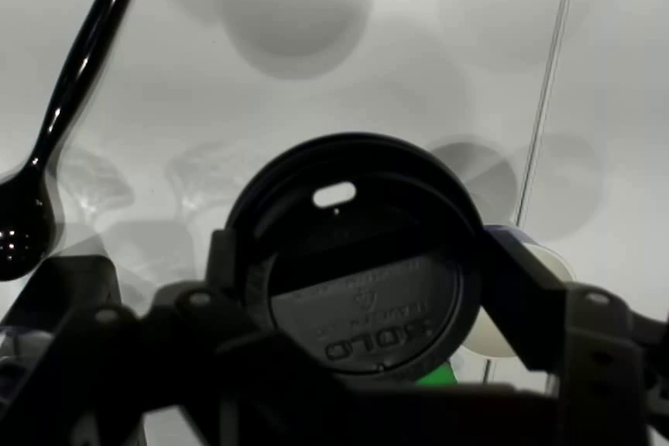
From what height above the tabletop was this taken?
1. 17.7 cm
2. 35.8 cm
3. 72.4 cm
2
